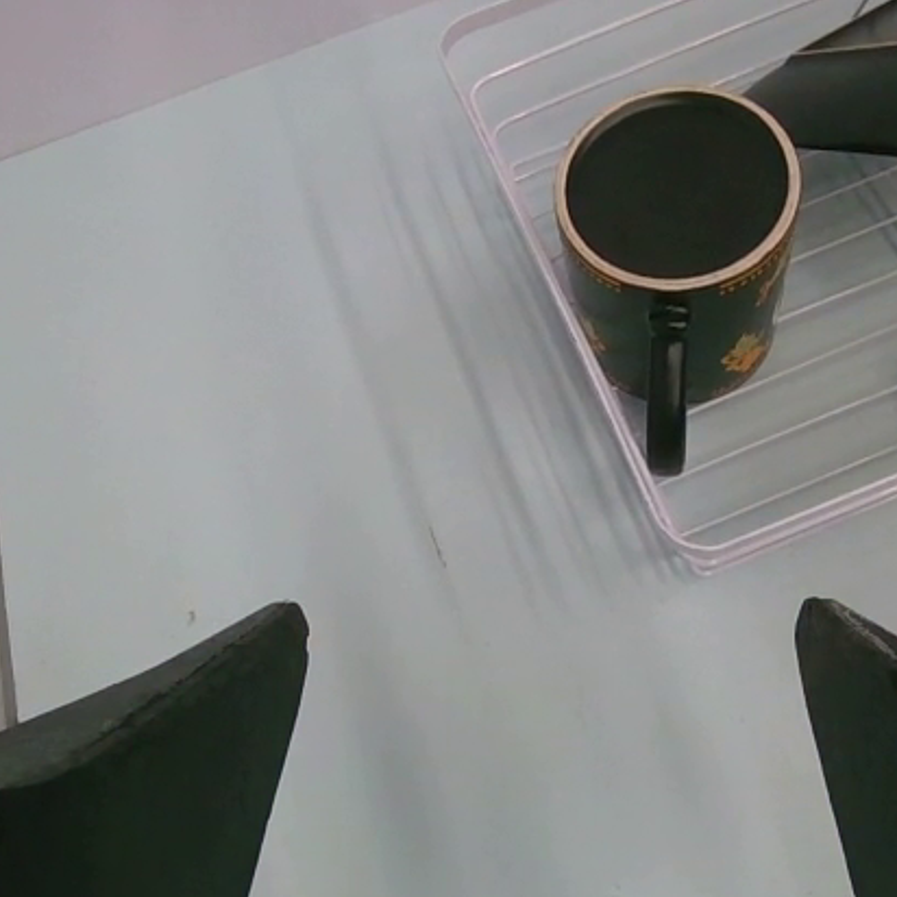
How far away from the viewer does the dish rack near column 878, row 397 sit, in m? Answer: ~0.450 meters
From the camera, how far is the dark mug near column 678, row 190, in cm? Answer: ~36.0 centimeters
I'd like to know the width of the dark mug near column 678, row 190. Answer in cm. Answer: ~9.2 centimeters
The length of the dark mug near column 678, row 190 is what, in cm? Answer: ~16.8 centimeters
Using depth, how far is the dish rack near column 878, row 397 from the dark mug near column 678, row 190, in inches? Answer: ~6.6 inches
